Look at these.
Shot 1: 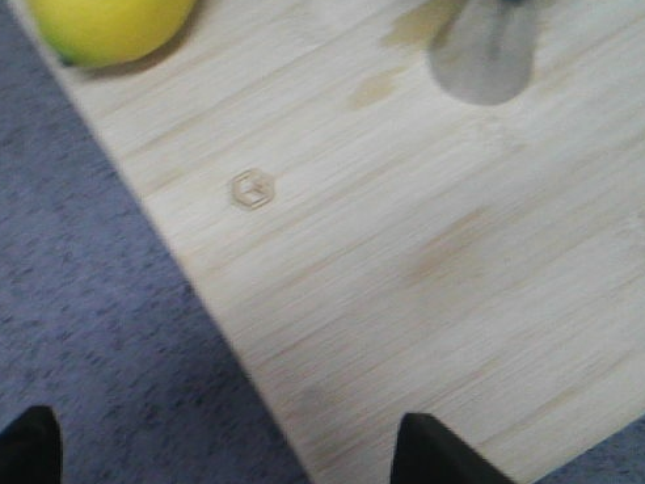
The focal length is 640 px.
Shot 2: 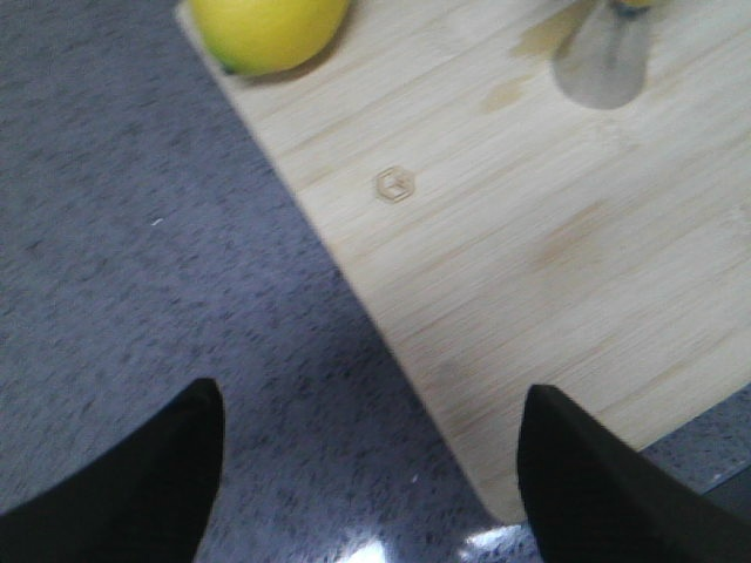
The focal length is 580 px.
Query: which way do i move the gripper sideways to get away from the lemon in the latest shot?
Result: right
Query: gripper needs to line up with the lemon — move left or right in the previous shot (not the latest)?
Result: left
